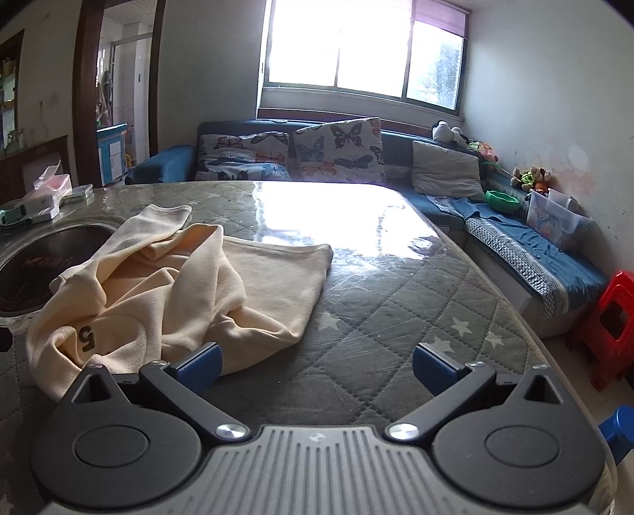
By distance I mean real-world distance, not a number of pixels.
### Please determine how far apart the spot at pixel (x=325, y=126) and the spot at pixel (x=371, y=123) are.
32.4 cm

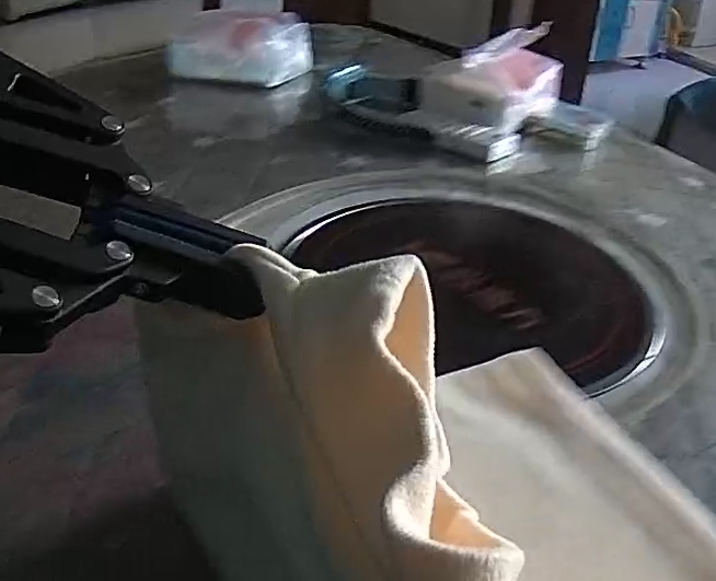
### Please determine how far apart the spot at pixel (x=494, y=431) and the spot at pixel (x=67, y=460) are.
19.8 cm

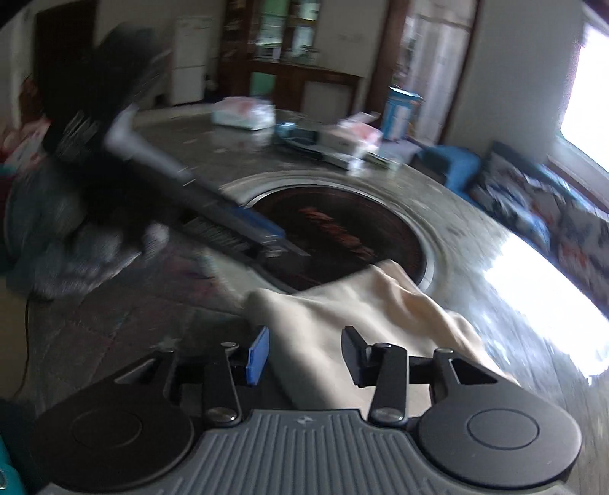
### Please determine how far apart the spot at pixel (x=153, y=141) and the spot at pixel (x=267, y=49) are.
447.8 cm

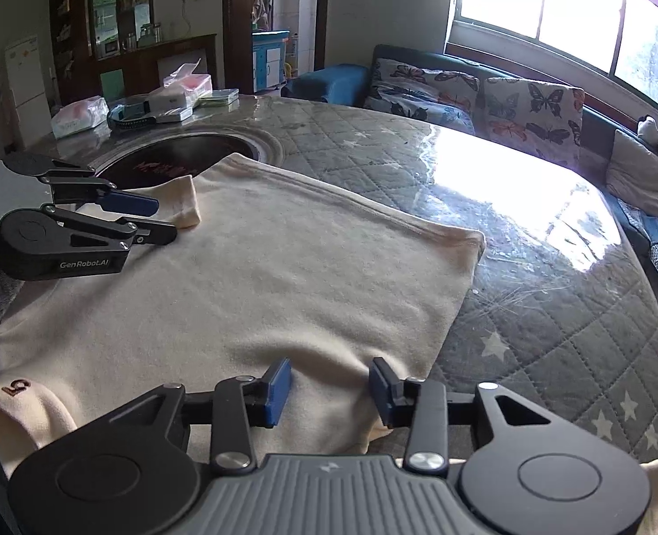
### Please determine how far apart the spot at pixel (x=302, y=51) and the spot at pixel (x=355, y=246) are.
454.7 cm

